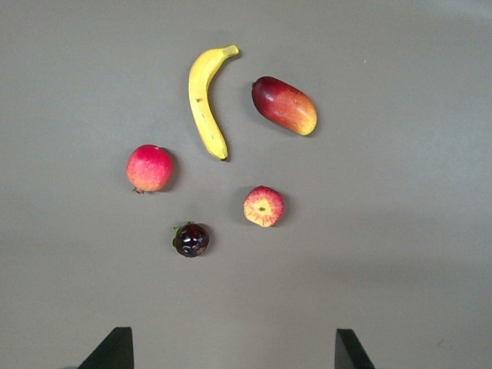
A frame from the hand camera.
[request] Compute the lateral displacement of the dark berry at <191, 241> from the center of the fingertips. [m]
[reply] left: 0.102 m
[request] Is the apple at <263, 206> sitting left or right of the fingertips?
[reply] right
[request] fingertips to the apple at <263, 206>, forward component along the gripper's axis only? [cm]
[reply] around 40.4 cm
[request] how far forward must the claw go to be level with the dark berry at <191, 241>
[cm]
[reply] around 43.0 cm
